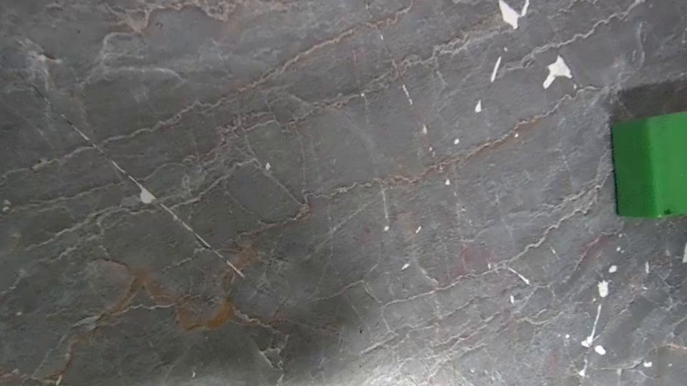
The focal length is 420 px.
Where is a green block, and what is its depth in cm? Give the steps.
Position in the image: (668, 151)
Opposite edges: (668, 115), (676, 214)
Size in the image = sqrt((676 - 668)^2 + (214 - 115)^2) = 99 px
Physical size ≈ 3.0 cm
Depth = focal length * physical size / size in the image = 420 * 3.0 / 99 = 12.7 cm
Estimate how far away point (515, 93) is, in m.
0.140
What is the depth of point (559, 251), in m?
0.146
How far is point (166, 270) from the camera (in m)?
0.125
